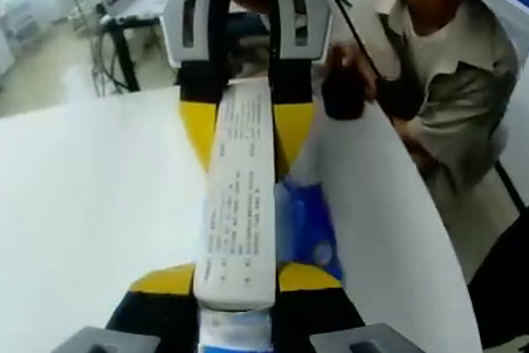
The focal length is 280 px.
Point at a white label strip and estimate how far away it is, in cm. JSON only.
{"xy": [235, 268], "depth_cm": 8.8}
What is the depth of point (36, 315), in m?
0.185
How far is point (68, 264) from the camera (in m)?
0.230
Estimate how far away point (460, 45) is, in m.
0.353
